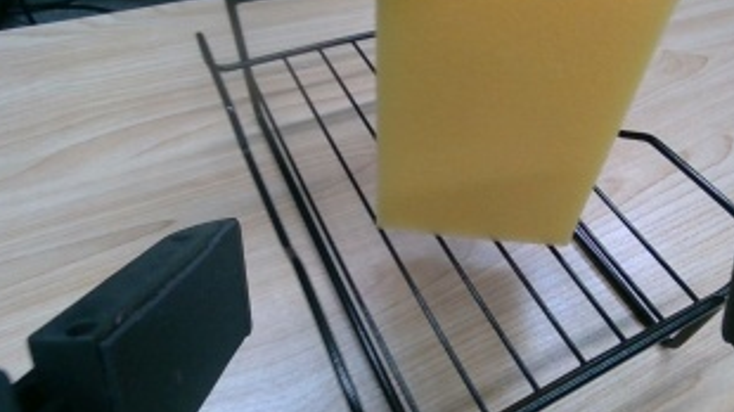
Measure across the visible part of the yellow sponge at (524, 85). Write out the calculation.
Physical size ~ 6.8 cm
Edges: (377, 85), (638, 85)
Size in the image = 638 - 377 = 261 px
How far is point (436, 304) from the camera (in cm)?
20.9
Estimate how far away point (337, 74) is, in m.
0.288
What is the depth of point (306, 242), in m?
0.222
